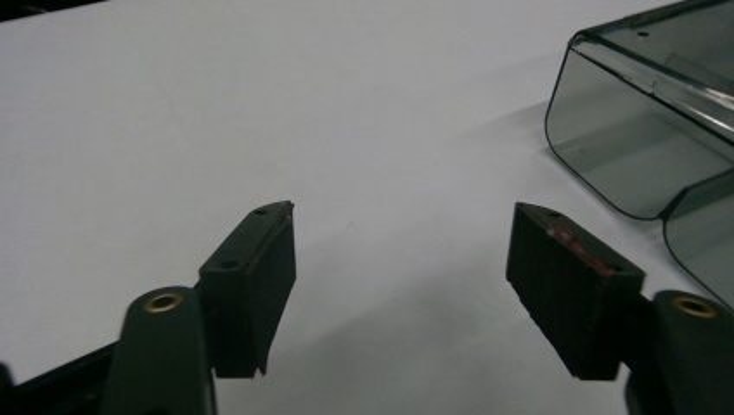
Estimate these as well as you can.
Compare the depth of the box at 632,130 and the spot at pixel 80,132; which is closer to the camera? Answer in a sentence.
Comparing the box at 632,130 with the spot at pixel 80,132, the nearer to the camera is the box at 632,130.
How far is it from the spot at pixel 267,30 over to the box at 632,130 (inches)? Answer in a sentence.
The distance of the spot at pixel 267,30 from the box at 632,130 is about 9.0 inches.
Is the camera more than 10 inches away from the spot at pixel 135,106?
no
